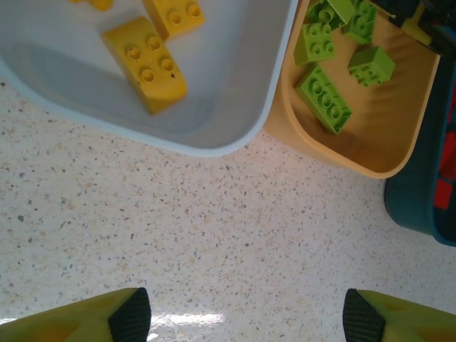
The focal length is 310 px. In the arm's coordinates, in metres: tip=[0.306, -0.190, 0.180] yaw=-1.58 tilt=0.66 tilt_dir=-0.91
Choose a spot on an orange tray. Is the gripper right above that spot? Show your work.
Orange tray: pixel (374, 145)
Going straight down, the gripper lands at: (133, 219)
Gap right in the picture ≈ 0.244 m
Gap up in the picture ≈ 0.063 m
Picture right, in the arm's axes = (cos(yaw), sin(yaw)) = (cos(-1.58), sin(-1.58)) = (-0.009, -1.000)
Picture up, in the arm's axes = (-sin(yaw), cos(yaw)) = (1.000, -0.009)
Move = gap right * picture right + gap up * picture up = 0.244 * (-0.009, -1.000) + 0.063 * (1.000, -0.009) = (0.061, -0.245) m
Target = tip + move = (0.306, -0.190) + (0.061, -0.245) = (0.367, -0.435) m
Length of the move = sqrt(0.061^2 + (-0.245)^2) = 0.252 m
Lined up (within 0.02 m)? 0.252 >= 0.02, so no
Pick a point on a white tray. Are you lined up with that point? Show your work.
White tray: pixel (46, 47)
Going straight down, the gripper lands at: (133, 219)
Gap right in the picture ≈ -0.053 m
Gap up in the picture ≈ 0.119 m
Picture right, in the arm's axes = (cos(yaw), sin(yaw)) = (cos(-1.58), sin(-1.58)) = (-0.009, -1.000)
Picture up, in the arm's axes = (-sin(yaw), cos(yaw)) = (1.000, -0.009)
Move = gap right * picture right + gap up * picture up = -0.053 * (-0.009, -1.000) + 0.119 * (1.000, -0.009) = (0.119, 0.052) m
Target = tip + move = (0.306, -0.190) + (0.119, 0.052) = (0.425, -0.138) m
Length of the move = sqrt(0.119^2 + 0.052^2) = 0.130 m
Lined up (within 0.02 m)? 0.130 >= 0.02, so no
